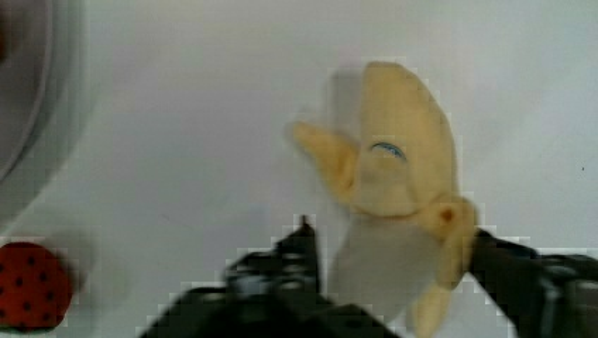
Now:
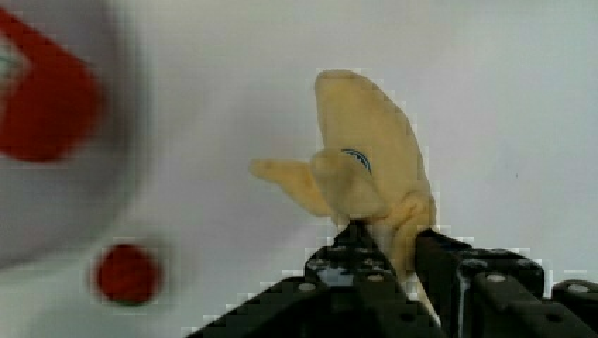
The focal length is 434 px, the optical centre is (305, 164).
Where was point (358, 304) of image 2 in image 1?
on the gripper
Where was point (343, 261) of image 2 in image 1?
on the gripper
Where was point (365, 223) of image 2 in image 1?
moved
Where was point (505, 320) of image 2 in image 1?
on the gripper
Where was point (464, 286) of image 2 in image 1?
on the gripper
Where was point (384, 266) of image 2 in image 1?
on the gripper
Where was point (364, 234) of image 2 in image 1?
on the gripper
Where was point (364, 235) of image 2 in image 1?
on the gripper
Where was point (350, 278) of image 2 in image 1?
on the gripper
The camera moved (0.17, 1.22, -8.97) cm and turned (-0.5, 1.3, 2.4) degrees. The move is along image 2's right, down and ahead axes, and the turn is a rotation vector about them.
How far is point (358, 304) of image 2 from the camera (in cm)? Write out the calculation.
Match in image 1: it moves with the camera, so can't triangulate
Depth ≈ 9.5 cm
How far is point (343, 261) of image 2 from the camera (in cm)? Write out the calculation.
Match in image 1: it moves with the camera, so can't triangulate
Depth ≈ 12.8 cm
